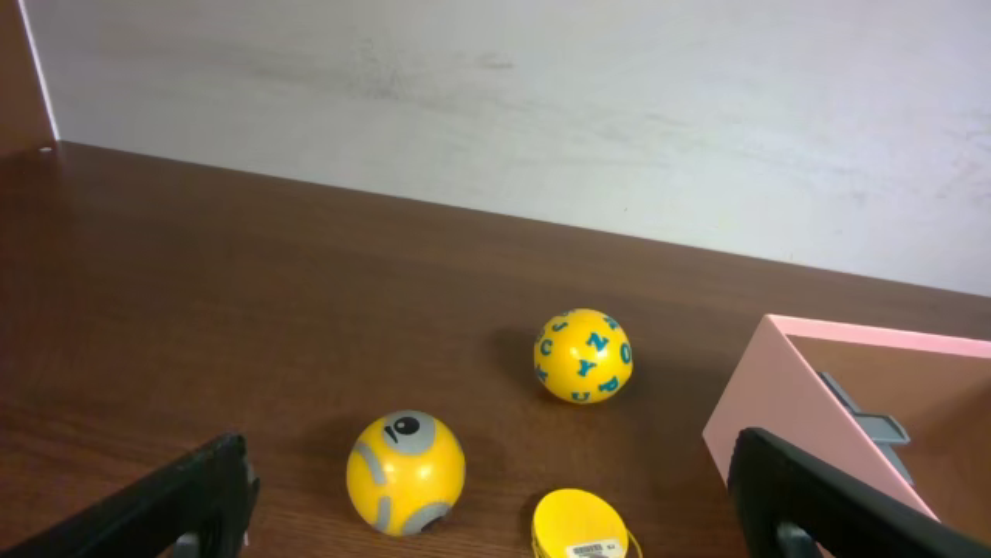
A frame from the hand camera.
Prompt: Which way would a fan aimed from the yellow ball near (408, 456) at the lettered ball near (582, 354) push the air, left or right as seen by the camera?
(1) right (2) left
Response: 1

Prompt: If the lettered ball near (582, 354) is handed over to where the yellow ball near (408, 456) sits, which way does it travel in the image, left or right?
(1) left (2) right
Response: 1

